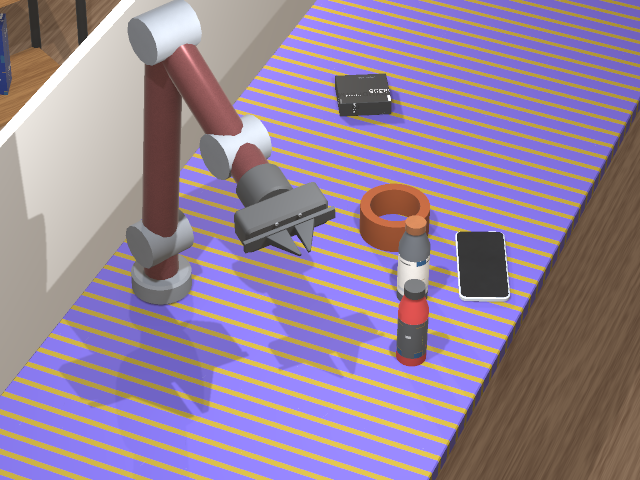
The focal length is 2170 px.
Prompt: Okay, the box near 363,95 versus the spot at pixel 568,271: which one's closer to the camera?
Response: The box near 363,95

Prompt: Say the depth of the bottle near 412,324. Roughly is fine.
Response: 3.0 m

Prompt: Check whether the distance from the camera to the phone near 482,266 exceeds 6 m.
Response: No

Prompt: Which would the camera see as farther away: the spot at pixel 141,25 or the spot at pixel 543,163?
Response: The spot at pixel 543,163

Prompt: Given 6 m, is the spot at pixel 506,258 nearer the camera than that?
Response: Yes

